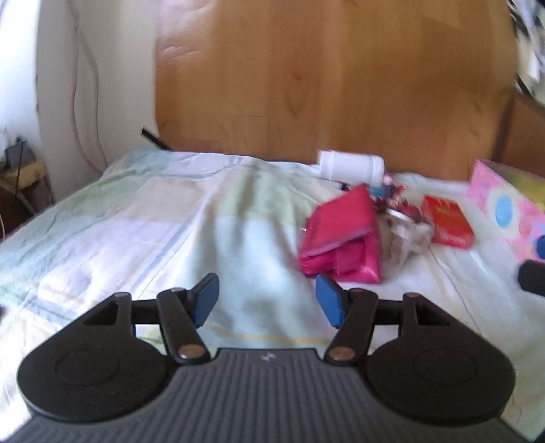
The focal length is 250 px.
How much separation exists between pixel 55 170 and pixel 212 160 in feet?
1.214

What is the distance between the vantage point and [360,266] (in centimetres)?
19.1

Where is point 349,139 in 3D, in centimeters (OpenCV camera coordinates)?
(15.1, -14.3, 42.4)

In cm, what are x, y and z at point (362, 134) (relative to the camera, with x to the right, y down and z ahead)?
(17.3, -15.2, 41.6)

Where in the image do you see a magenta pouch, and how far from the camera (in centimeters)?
(341, 235), 18.9 centimeters

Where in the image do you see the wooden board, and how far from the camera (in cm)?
(324,85), 38.0 cm

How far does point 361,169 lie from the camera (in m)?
0.372

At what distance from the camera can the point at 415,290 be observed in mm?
181

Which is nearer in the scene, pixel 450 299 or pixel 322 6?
pixel 450 299

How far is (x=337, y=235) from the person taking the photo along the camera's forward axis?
19.2cm

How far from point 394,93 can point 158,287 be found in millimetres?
450

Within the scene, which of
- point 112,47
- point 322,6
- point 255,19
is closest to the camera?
point 322,6

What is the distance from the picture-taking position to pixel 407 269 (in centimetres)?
20.5

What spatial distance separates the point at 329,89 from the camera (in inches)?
15.02

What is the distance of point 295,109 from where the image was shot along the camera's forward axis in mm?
411

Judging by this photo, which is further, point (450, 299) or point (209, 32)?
point (209, 32)

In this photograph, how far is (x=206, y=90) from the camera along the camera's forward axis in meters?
0.417

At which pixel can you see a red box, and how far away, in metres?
(446, 222), 0.241 metres

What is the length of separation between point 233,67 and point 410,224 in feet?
1.236

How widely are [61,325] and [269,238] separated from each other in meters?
0.202

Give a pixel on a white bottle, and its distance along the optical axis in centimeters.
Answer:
(351, 167), 37.4 centimeters

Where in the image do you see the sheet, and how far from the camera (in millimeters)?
(136, 222), 278 millimeters
